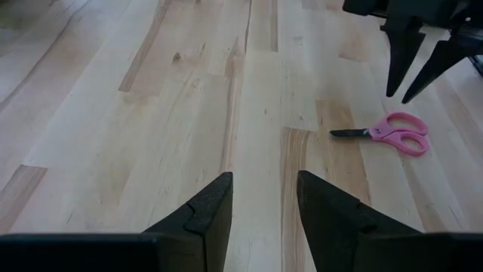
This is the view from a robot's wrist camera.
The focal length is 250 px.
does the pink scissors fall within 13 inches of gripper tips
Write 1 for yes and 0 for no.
1
